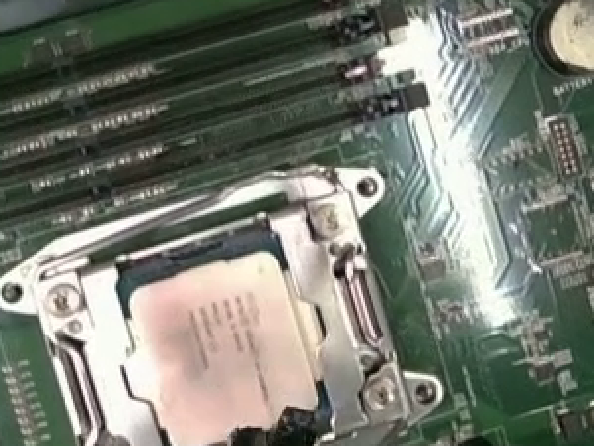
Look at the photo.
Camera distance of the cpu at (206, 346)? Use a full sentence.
In camera coordinates, the cpu at (206, 346) has a depth of 0.196 metres.
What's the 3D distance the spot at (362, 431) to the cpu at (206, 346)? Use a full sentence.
The segment joining the spot at (362, 431) and the cpu at (206, 346) has a length of 0.047 metres.
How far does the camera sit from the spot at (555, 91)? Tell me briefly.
The spot at (555, 91) sits 0.215 metres from the camera.
